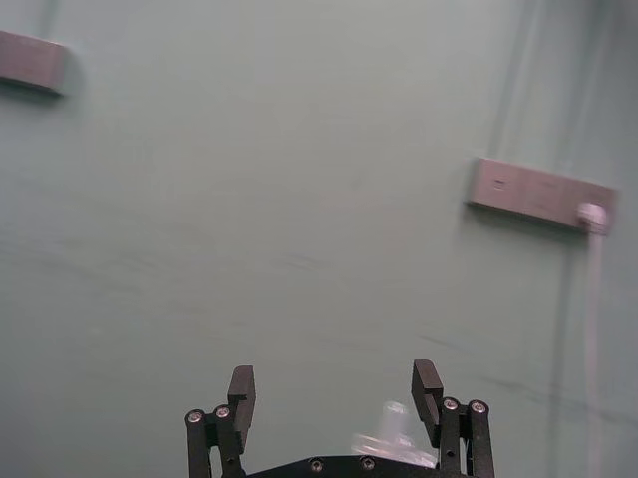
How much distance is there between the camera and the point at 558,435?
71.1 cm

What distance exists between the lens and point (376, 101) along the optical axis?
739mm

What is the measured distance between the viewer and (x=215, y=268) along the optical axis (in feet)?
2.429

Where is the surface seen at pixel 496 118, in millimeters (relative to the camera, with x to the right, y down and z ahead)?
(338, -230, 734)

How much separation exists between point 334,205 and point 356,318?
0.214m

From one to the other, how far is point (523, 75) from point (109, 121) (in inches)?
31.25

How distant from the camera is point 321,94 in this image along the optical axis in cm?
74.1

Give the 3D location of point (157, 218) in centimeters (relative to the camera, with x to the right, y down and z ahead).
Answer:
(-30.5, -4.1, 74.5)

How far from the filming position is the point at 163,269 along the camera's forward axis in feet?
2.443

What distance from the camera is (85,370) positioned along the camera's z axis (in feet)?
2.451

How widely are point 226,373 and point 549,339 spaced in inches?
23.89

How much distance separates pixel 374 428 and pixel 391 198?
17.03 inches

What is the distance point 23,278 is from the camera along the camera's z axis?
0.750m

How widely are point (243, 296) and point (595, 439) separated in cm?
69.7

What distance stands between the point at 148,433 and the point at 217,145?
22.33 inches

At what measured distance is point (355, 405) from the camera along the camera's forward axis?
0.731 metres

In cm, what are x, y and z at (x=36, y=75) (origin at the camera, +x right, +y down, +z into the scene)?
(-52.8, -31.0, 73.0)

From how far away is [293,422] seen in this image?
2.421 ft
